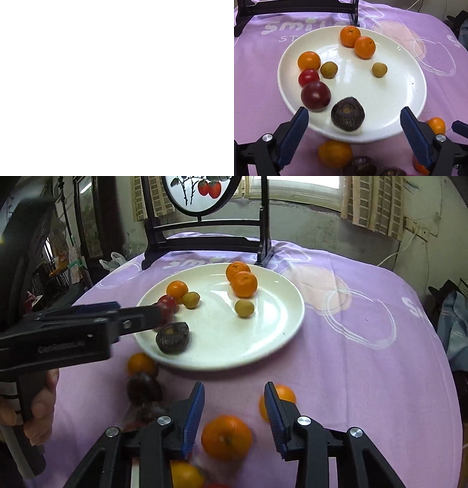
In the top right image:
Q: I'm wondering whether the dark wrinkled fruit seen at [348, 114] is less wide than 7 cm.
A: yes
Q: Could you tell me the width of the small yellow-green fruit seen at [379, 69]? Measure in cm.
A: Just about 2.8 cm.
Q: For the log: distance between the dark wrinkled fruit seen at [348, 114] and the white plate seen at [379, 96]? Measure in cm.
A: approx 7.8 cm
Q: nearer the camera? the black framed screen seen at [296, 5] or the dark wrinkled fruit seen at [348, 114]
A: The dark wrinkled fruit, by the look of it.
